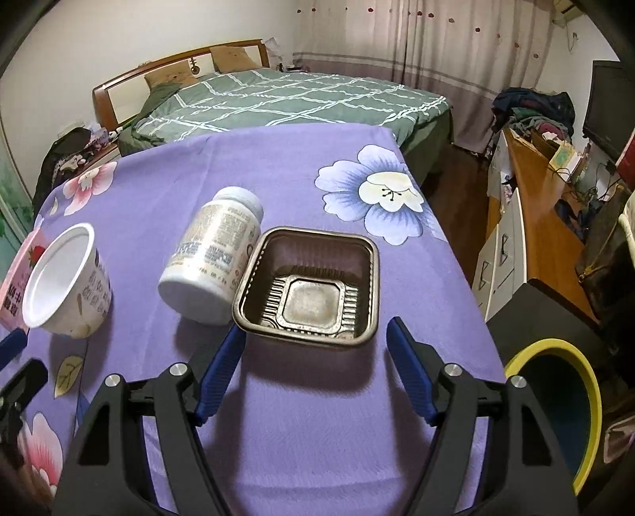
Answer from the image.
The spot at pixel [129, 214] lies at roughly 210 millimetres from the camera.
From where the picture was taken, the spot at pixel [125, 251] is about 175 millimetres away.
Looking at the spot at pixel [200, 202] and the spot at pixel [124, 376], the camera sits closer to the spot at pixel [124, 376].
